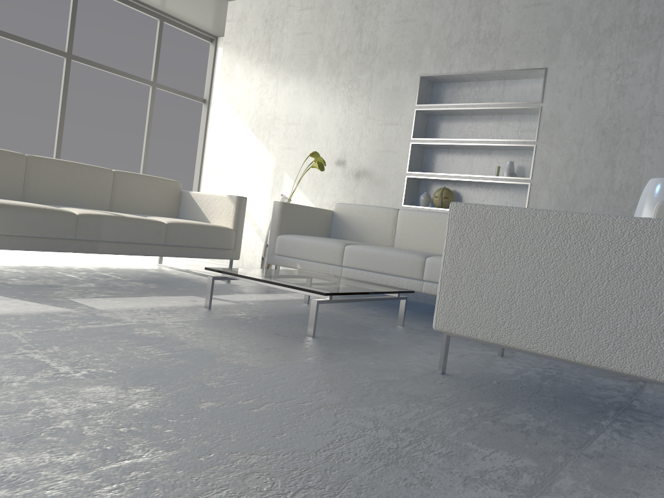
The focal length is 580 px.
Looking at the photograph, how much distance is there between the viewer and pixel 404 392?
5.57ft

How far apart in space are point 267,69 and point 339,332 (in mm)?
3406

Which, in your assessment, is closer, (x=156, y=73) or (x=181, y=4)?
(x=181, y=4)

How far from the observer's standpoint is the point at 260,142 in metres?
5.23

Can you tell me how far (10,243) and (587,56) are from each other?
3.47 m

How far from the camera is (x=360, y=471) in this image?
3.61ft

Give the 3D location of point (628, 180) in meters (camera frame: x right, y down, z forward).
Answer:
(1.77, -0.41, 3.44)

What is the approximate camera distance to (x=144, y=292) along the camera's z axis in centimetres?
299

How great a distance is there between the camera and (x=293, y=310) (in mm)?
3001

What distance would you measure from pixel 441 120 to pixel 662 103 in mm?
1520

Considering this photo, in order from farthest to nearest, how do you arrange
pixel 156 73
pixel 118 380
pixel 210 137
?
pixel 210 137
pixel 156 73
pixel 118 380

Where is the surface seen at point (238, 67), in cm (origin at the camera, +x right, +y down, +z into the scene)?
(-88, -171, 543)

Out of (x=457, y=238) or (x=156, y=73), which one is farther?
(x=156, y=73)

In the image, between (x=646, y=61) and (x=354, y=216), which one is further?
(x=354, y=216)

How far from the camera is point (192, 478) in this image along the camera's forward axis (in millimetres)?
978

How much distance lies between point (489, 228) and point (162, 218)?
2.39m

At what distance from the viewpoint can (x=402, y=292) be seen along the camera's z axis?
9.34 feet

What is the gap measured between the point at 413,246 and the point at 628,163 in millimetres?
1421

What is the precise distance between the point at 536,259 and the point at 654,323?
0.36 m

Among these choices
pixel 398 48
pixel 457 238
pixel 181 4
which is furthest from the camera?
pixel 181 4

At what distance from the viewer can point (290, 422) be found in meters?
1.32

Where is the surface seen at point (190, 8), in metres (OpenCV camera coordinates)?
(-1.44, -2.46, 5.88)

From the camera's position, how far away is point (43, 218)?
284 cm
